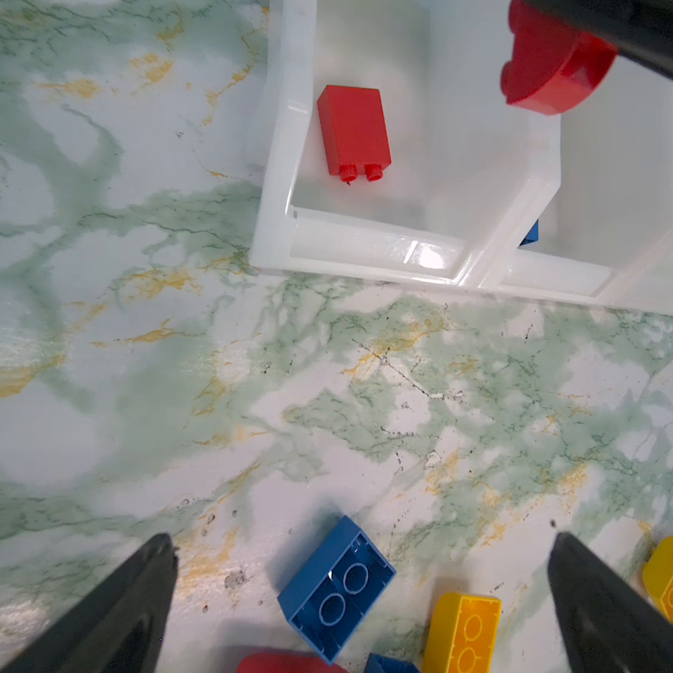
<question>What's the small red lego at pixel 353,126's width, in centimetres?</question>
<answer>3 cm.</answer>
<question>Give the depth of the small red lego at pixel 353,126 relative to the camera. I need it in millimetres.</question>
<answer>206 mm.</answer>
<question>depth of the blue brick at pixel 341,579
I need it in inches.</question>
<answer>7 in.</answer>
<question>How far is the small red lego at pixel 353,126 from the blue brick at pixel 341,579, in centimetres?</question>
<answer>21 cm.</answer>
